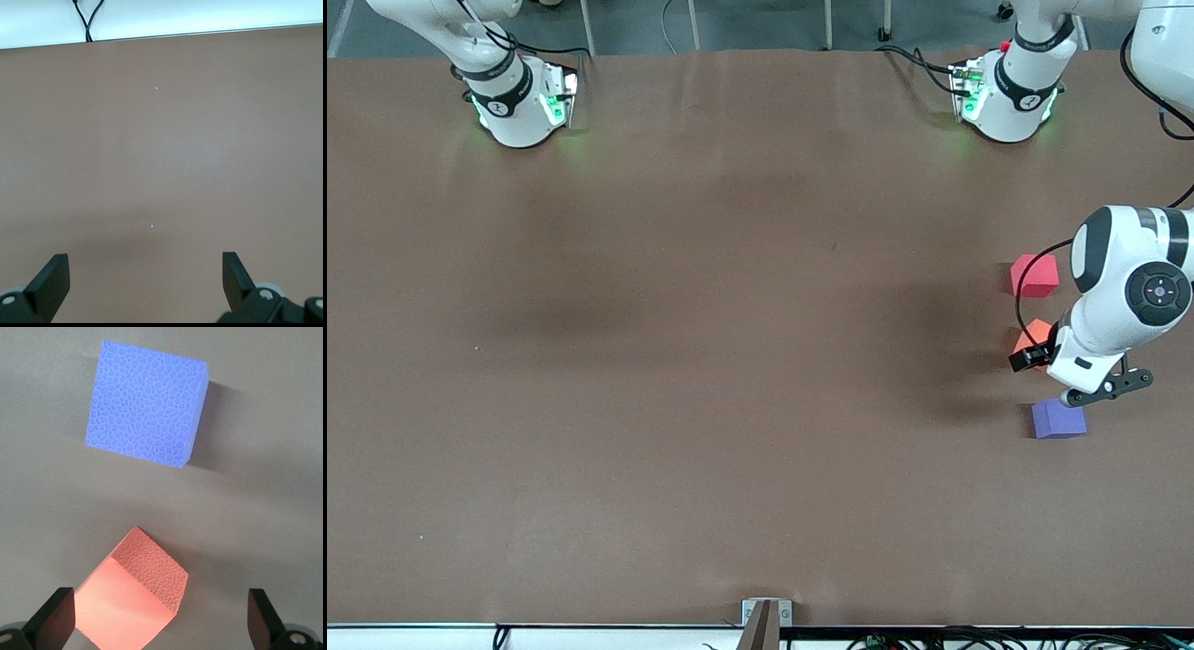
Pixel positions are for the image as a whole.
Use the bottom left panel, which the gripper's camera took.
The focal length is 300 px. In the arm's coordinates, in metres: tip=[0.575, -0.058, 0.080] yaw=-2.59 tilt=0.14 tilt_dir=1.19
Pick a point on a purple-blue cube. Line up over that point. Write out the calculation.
Purple-blue cube: pixel (147, 404)
Spot straight below the gripper: (179, 550)
Error right in the picture ≈ -0.009 m
Error up in the picture ≈ 0.109 m
Picture right, in the arm's axes = (cos(yaw), sin(yaw)) = (cos(-2.59), sin(-2.59)) = (-0.852, -0.524)
Picture up, in the arm's axes = (-sin(yaw), cos(yaw)) = (0.524, -0.852)
Move = error right × picture right + error up × picture up = -0.009 × (-0.852, -0.524) + 0.109 × (0.524, -0.852) = (0.065, -0.088) m
Target = tip + move = (0.575, -0.058) + (0.065, -0.088) = (0.640, -0.146) m
Distance to move = √(0.065² + (-0.088)²) = 0.109 m
Already lined up (within 0.02 m)? 0.109 ≥ 0.02, so no
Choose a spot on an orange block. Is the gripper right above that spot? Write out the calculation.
Orange block: pixel (132, 601)
Spot straight below the gripper: (179, 550)
Error right in the picture ≈ -0.024 m
Error up in the picture ≈ -0.014 m
Picture right, in the arm's axes = (cos(yaw), sin(yaw)) = (cos(-2.59), sin(-2.59)) = (-0.852, -0.524)
Picture up, in the arm's axes = (-sin(yaw), cos(yaw)) = (0.524, -0.852)
Move = error right × picture right + error up × picture up = -0.024 × (-0.852, -0.524) + (-0.014) × (0.524, -0.852) = (0.013, 0.025) m
Target = tip + move = (0.575, -0.058) + (0.013, 0.025) = (0.588, -0.033) m
Distance to move = √(0.013² + 0.025²) = 0.028 m
Lined up (within 0.02 m)? 0.028 ≥ 0.02, so no
